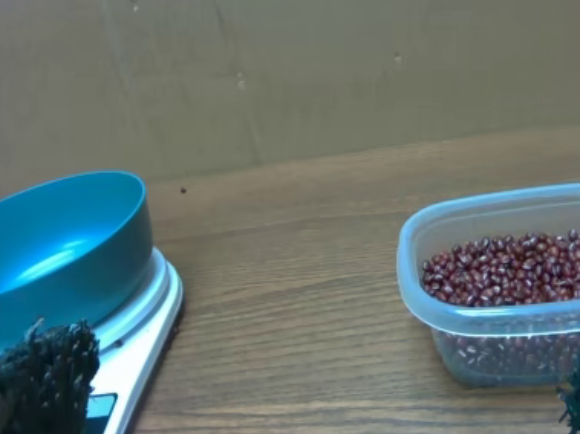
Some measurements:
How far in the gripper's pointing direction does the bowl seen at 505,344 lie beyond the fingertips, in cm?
12.4cm
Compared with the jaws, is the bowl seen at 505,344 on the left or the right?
right
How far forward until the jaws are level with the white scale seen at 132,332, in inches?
7.9in
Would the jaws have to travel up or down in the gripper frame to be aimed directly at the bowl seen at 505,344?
down
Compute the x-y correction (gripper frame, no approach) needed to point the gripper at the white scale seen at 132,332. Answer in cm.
left 15.0cm, down 18.0cm
